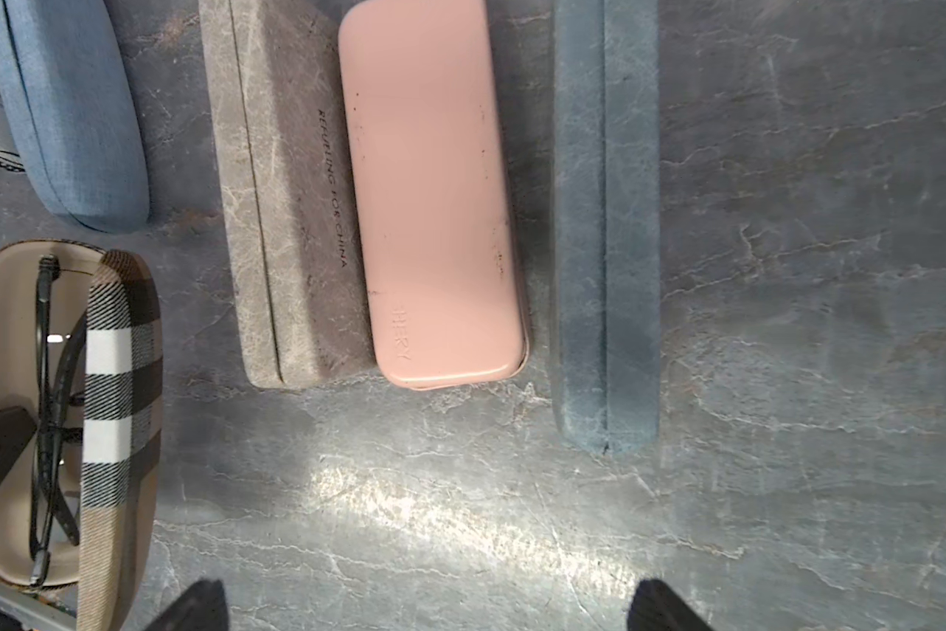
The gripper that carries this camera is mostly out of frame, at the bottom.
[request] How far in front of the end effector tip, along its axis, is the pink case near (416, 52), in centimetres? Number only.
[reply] 17.9
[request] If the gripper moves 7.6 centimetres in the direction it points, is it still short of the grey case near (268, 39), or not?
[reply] yes
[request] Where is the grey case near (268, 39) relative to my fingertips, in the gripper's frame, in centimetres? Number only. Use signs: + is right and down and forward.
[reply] -6.3, -9.6, 16.2
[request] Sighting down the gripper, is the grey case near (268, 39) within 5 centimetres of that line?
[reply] no
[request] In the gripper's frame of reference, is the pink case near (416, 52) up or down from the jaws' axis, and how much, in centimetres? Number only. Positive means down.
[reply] -9.2
